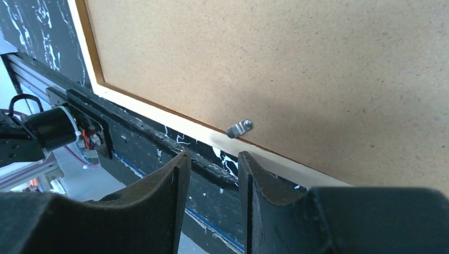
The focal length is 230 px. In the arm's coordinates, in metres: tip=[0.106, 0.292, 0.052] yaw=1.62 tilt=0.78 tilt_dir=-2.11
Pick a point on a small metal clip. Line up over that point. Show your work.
Small metal clip: pixel (243, 126)
Where the gripper would land: (229, 145)
Error right in the image: about 0.011 m
Error up in the image: about 0.017 m
Image right, in the arm's axes = (cos(yaw), sin(yaw)) = (cos(1.62), sin(1.62)) = (-0.049, 0.999)
Image up, in the arm's axes = (-sin(yaw), cos(yaw)) = (-0.999, -0.049)
Move = error right * image right + error up * image up = 0.011 * (-0.049, 0.999) + 0.017 * (-0.999, -0.049) = (-0.018, 0.010) m
Target = tip + move = (0.106, 0.292) + (-0.018, 0.010) = (0.088, 0.302) m
Length of the move = sqrt((-0.018)^2 + 0.010^2) = 0.021 m
Lined up before the move (within 0.02 m)? 0.021 >= 0.02, so no
